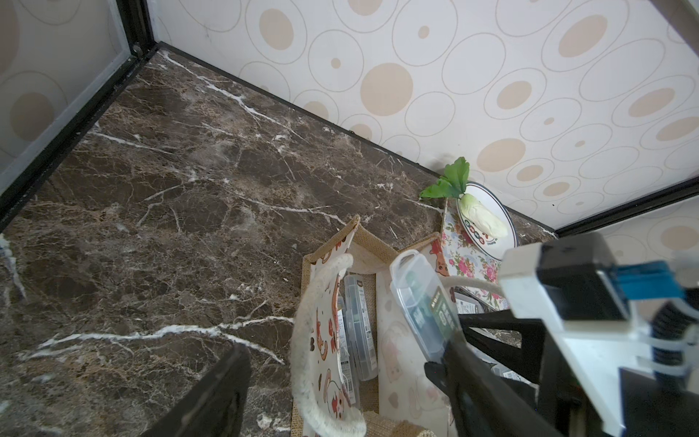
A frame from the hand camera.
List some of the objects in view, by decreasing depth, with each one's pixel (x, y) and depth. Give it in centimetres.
- white oval plate: [496, 248], 57.6 cm
- floral cloth: [459, 256], 52.7 cm

